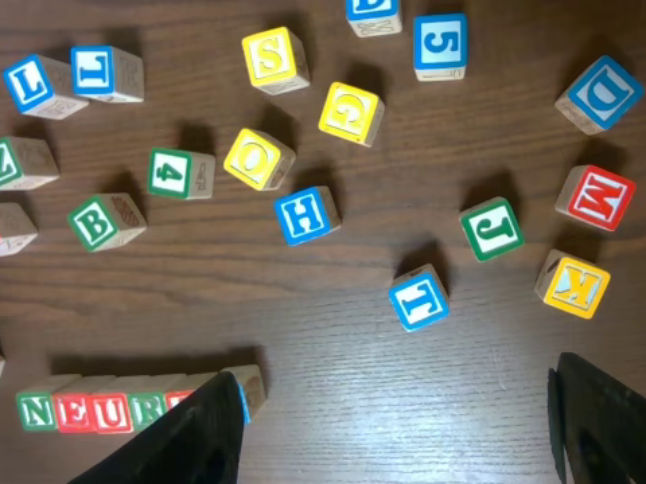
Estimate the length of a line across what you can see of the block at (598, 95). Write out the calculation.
Physical size ≈ 3.2 cm
Endpoints: (579, 76), (620, 117)
Apparent size = sqrt((620 - 579)^2 + (117 - 76)^2) = 58 px
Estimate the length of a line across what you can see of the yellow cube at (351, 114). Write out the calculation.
Physical size ≈ 2.9 cm
Endpoints: (344, 137), (360, 90)
Apparent size = sqrt((360 - 344)^2 + (137 - 90)^2) = 50 px
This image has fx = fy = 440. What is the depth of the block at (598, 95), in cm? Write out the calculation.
Depth = focal length * physical size / apparent size = 440 * 3.2 / 58 = 24.3 cm
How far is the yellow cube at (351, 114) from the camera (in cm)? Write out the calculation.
Depth = focal length * physical size / apparent size = 440 * 2.9 / 50 = 25.5 cm
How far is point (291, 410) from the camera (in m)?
0.327
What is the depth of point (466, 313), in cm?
29.9
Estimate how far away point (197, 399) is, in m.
0.080
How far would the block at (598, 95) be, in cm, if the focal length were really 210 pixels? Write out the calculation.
Depth = focal length * physical size / apparent size = 210 * 3.2 / 58 = 11.6 cm
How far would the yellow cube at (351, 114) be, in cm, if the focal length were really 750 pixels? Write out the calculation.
Depth = focal length * physical size / apparent size = 750 * 2.9 / 50 = 43.5 cm
